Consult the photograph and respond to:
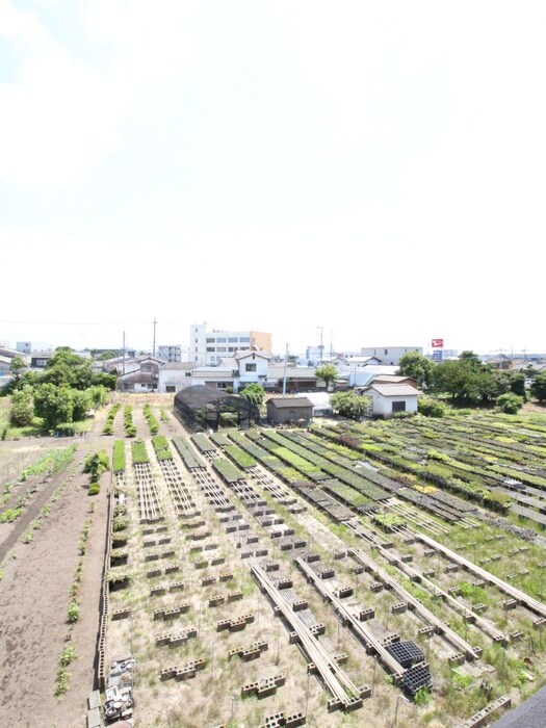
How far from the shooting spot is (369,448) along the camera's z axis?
2738cm

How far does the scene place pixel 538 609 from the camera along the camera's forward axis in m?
11.0

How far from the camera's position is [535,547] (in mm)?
14688

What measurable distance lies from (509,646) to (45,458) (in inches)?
1005

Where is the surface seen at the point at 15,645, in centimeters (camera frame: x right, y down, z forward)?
(-657, 717, 984)

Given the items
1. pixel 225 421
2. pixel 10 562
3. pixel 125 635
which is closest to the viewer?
pixel 125 635

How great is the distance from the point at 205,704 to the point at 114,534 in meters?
8.66

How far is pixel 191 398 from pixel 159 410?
6.35m

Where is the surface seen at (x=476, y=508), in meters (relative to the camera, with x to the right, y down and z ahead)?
(9.60, 6.78, 18.17)

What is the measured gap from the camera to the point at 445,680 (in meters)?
8.82

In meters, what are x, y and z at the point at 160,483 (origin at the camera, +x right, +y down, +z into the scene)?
(-6.18, 6.55, 21.23)

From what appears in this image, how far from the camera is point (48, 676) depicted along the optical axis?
29.3 ft

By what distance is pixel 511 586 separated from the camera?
1214 centimetres

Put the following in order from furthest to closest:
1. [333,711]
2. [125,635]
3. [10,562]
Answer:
[10,562], [125,635], [333,711]

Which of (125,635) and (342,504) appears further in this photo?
(342,504)

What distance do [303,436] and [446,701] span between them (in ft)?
77.2

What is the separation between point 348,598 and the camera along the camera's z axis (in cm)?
1160

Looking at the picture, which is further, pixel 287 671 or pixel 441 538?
pixel 441 538

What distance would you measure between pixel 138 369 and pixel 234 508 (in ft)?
155

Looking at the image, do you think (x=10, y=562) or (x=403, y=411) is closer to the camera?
(x=10, y=562)

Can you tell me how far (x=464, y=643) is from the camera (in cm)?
971

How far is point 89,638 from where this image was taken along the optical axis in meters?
10.1

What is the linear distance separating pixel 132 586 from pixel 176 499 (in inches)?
263
